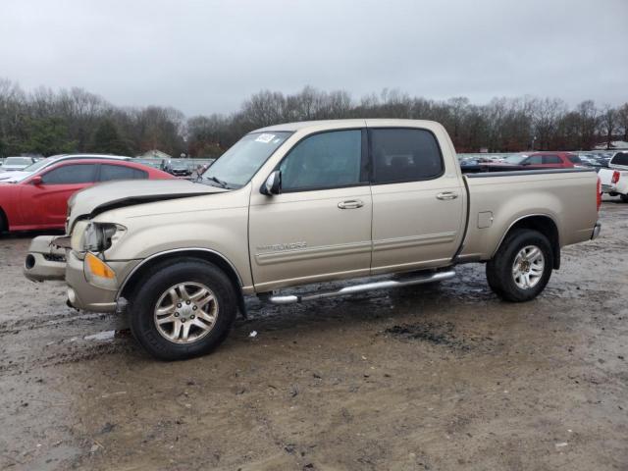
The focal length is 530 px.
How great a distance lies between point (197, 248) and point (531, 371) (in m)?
2.82

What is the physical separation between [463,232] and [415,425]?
2554mm

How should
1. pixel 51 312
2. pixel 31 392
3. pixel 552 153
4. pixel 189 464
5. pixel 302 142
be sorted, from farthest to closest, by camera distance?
pixel 552 153
pixel 51 312
pixel 302 142
pixel 31 392
pixel 189 464

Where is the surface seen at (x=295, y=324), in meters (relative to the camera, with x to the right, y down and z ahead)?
(-0.18, 0.90, 5.32)

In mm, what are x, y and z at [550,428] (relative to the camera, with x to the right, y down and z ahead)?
(1486, 1209, 3305)

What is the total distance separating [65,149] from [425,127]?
250 feet

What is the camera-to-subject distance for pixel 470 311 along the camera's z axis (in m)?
5.71

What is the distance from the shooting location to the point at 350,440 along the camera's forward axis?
3.18 m

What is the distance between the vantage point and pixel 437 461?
9.72 ft

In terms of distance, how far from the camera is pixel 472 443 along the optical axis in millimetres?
3141

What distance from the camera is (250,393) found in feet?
12.4

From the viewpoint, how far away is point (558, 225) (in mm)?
5906

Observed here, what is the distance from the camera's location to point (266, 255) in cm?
450

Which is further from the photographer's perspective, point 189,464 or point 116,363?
point 116,363

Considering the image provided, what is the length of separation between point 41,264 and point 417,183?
3568mm

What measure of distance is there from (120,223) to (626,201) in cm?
2030

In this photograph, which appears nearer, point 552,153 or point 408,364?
point 408,364

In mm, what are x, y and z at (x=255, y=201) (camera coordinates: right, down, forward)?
(-492, -285, 4441)

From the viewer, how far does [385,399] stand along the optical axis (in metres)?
3.68

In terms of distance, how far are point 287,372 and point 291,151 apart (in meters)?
1.92

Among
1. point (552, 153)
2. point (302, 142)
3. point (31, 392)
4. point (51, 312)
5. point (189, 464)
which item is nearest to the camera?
point (189, 464)

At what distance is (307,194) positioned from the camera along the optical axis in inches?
183

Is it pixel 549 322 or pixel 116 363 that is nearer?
pixel 116 363
